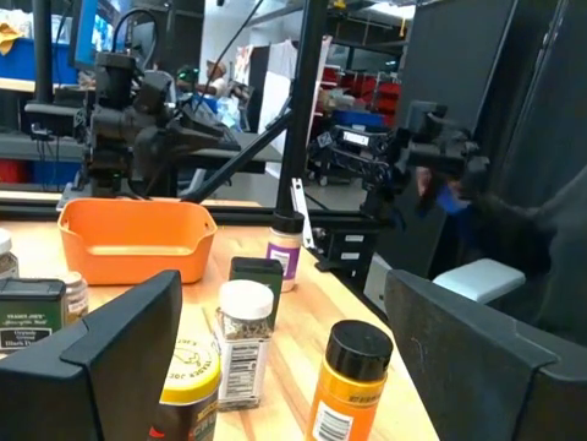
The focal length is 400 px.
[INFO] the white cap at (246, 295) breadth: 43 millimetres
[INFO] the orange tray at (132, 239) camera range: 641 millimetres
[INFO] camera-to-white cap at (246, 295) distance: 320 millimetres
